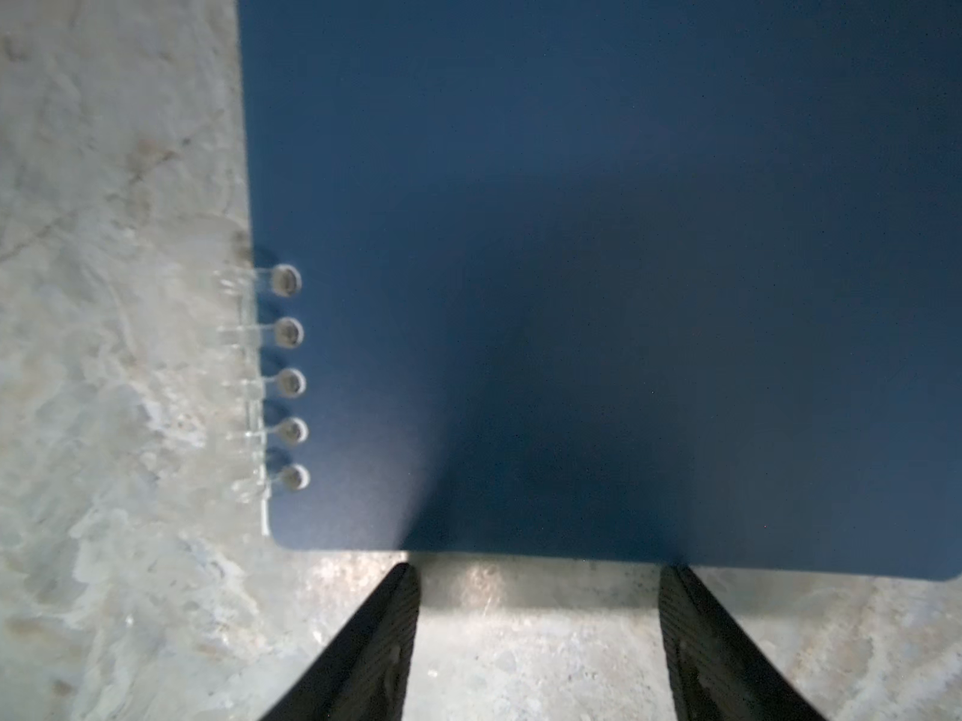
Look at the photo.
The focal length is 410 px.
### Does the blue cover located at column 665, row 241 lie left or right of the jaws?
Right!

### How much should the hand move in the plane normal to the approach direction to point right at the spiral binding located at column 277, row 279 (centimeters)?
Move 5.7 centimeters to the left and 6.2 centimeters up.

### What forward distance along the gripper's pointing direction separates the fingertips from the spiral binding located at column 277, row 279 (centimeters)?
Close to 2.4 centimeters.

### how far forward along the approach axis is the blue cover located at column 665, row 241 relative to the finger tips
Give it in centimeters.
2.7 centimeters.

